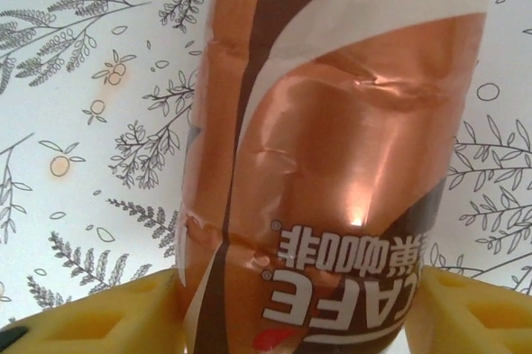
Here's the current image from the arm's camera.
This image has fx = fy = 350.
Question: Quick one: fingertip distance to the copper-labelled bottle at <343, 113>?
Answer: 2.0 inches

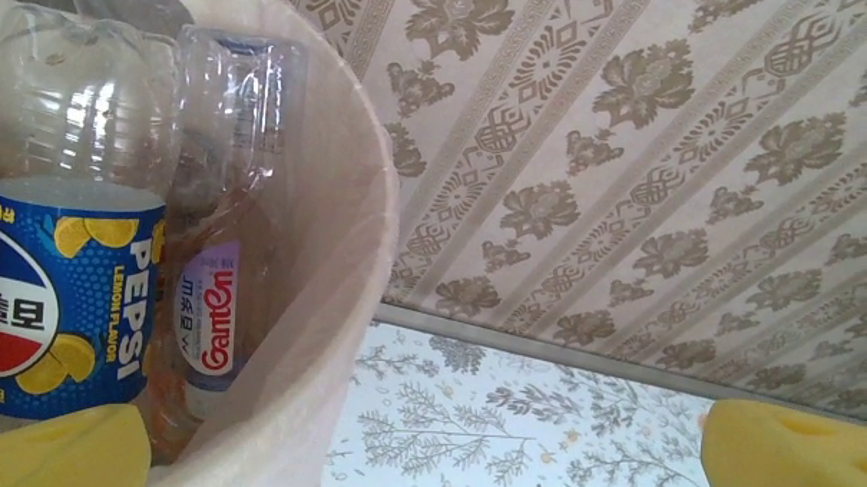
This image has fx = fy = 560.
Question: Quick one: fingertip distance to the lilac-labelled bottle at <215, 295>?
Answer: 6.5 inches

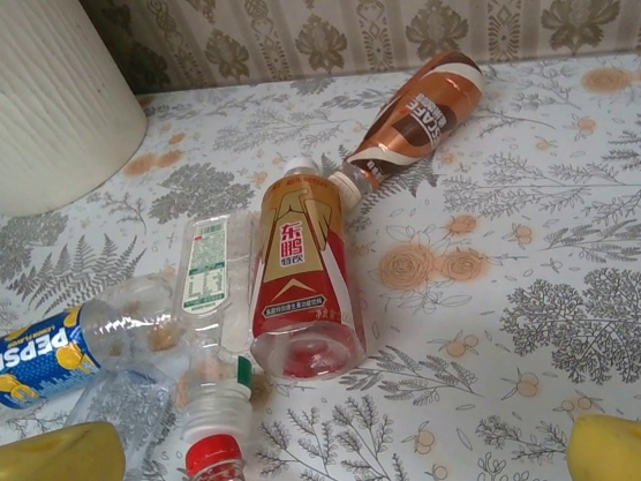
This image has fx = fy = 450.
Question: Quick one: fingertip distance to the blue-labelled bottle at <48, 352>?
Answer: 11.5 inches

